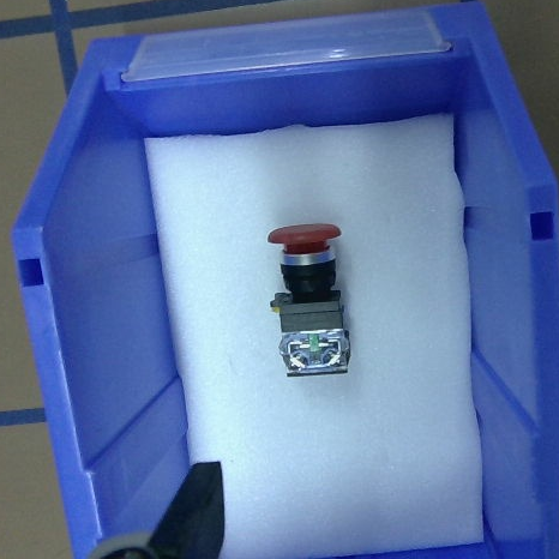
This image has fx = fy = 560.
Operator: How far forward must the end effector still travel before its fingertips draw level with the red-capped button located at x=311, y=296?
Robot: 12.6 centimeters
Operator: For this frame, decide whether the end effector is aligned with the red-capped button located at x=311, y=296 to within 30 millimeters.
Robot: no
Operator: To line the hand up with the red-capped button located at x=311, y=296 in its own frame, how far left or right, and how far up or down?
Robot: 3.5 centimeters to the left, 3.1 centimeters up
